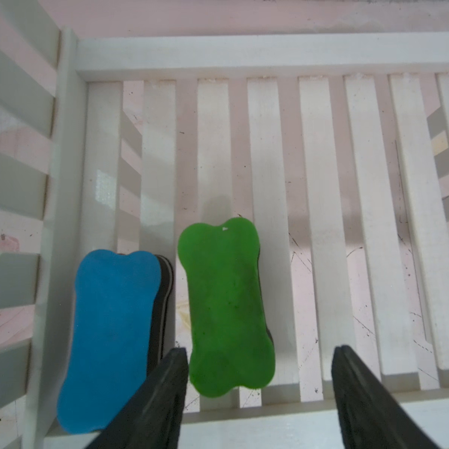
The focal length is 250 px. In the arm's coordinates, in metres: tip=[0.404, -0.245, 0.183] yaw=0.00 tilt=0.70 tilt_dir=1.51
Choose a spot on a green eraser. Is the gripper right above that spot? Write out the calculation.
Green eraser: pixel (225, 307)
Spot straight below the gripper: (258, 351)
Offset right in the picture ≈ -0.015 m
Offset up in the picture ≈ 0.017 m
Picture right, in the arm's axes = (cos(yaw), sin(yaw)) = (cos(0.00), sin(0.00)) = (1.000, 0.000)
Picture up, in the arm's axes = (-sin(yaw), cos(yaw)) = (0.000, 1.000)
Move = offset right · picture right + offset up · picture up = -0.015 · (1.000, 0.000) + 0.017 · (0.000, 1.000) = (-0.015, 0.017) m
Goal = tip + move = (0.404, -0.245) + (-0.015, 0.017) = (0.389, -0.228) m
Length of the move = √((-0.015)² + 0.017²) = 0.023 m
Lined up (within 0.02 m)? 0.023 ≥ 0.02, so no
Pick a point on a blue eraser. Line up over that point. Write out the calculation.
Blue eraser: pixel (111, 338)
Spot straight below the gripper: (258, 351)
Offset right in the picture ≈ -0.064 m
Offset up in the picture ≈ 0.005 m
Picture right, in the arm's axes = (cos(yaw), sin(yaw)) = (cos(0.00), sin(0.00)) = (1.000, 0.000)
Picture up, in the arm's axes = (-sin(yaw), cos(yaw)) = (0.000, 1.000)
Move = offset right · picture right + offset up · picture up = -0.064 · (1.000, 0.000) + 0.005 · (0.000, 1.000) = (-0.064, 0.005) m
Goal = tip + move = (0.404, -0.245) + (-0.064, 0.005) = (0.340, -0.240) m
Length of the move = √((-0.064)² + 0.005²) = 0.064 m
Lined up before the move (within 0.02 m)? 0.064 ≥ 0.02, so no
